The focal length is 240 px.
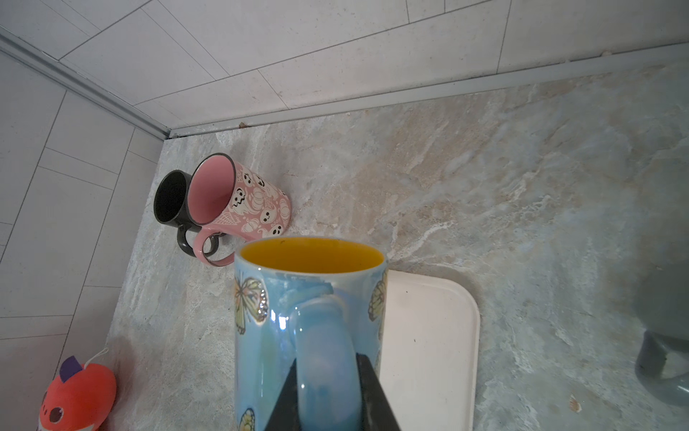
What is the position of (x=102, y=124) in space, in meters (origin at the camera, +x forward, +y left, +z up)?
(0.543, 0.516, 0.229)

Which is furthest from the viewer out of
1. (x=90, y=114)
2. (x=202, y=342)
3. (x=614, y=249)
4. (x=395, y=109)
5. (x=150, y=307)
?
(x=90, y=114)

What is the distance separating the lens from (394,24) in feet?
0.93

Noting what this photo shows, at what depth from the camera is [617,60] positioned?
0.25 meters

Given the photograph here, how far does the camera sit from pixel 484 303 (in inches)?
9.78

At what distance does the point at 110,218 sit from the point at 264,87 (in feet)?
1.57

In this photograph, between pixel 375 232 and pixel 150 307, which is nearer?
pixel 375 232

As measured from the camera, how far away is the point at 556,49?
0.894 feet

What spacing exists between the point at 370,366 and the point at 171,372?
49.1 cm

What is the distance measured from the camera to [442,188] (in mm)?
291

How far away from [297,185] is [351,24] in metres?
0.21

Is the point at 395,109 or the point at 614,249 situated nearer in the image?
the point at 614,249

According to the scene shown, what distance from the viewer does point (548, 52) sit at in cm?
27.7

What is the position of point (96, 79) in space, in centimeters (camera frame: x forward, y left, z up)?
(49.0, 47.7, 29.3)

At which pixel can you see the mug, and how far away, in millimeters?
(261, 336), 102 millimeters

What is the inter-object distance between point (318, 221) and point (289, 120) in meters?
0.20

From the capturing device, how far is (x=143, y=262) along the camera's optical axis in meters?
0.53

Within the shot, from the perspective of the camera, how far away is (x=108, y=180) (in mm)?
564
